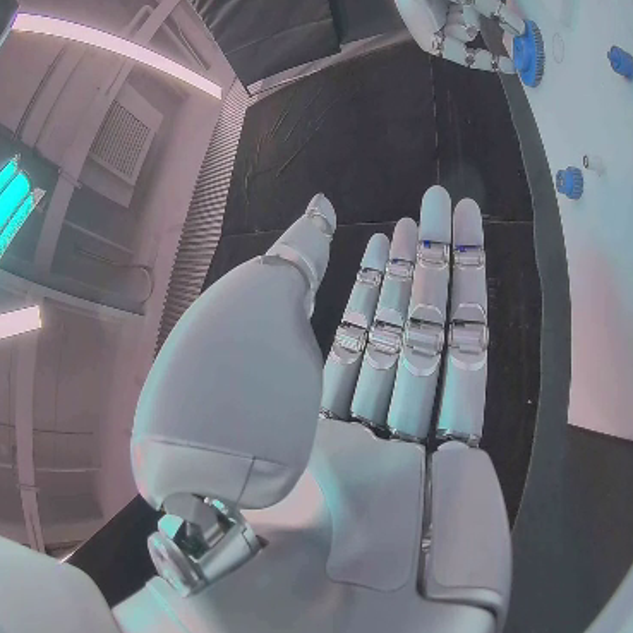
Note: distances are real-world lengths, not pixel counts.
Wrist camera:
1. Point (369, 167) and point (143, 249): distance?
Roughly 1723 mm in a straight line.
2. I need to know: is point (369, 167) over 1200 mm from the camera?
no
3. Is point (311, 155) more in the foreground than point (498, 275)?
no
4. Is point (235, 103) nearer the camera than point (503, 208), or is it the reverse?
Point (503, 208) is the nearer one.
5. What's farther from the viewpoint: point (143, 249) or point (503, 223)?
That would be point (143, 249).
